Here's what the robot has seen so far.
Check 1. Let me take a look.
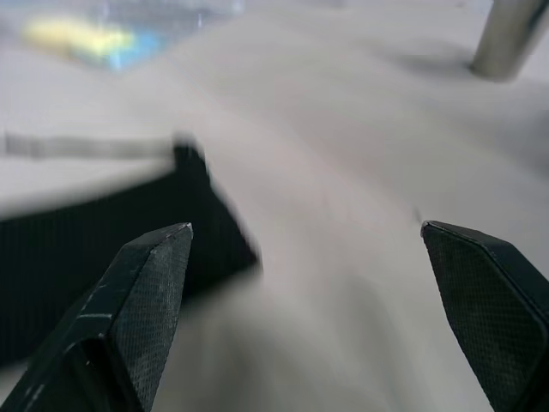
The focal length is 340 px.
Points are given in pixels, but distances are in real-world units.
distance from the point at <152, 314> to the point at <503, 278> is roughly 71 mm
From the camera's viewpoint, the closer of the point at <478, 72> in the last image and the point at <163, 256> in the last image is the point at <163, 256> in the last image.
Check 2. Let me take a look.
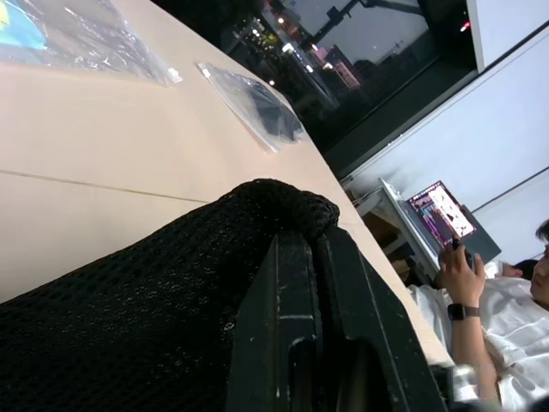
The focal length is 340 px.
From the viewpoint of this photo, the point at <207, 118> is 428 mm away.
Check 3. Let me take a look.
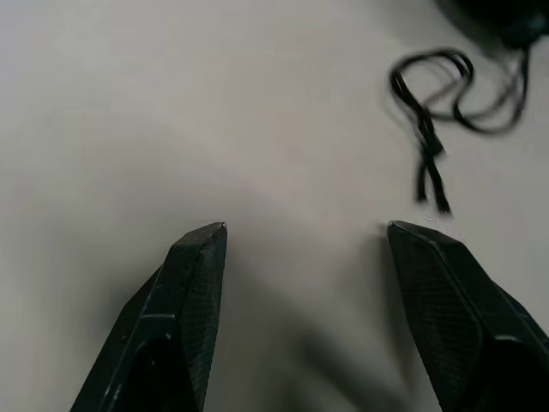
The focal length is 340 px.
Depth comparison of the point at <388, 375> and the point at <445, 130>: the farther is the point at <445, 130>.
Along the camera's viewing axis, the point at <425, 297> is 76 mm out.
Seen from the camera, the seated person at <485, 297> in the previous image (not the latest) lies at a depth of 896 mm.
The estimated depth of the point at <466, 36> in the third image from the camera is 150 mm.
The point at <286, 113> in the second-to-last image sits 606 mm from the camera.
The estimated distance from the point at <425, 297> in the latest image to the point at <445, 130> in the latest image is 75 mm.
